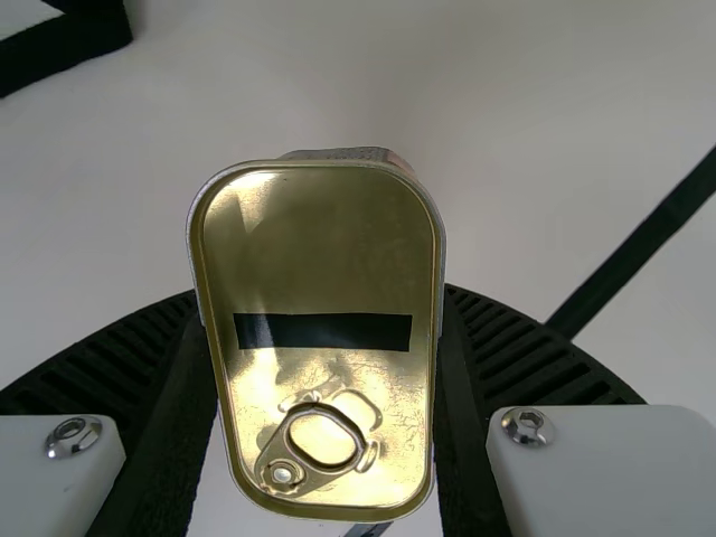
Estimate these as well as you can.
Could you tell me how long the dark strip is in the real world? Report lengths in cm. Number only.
3.9
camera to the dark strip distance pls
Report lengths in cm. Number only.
9.9
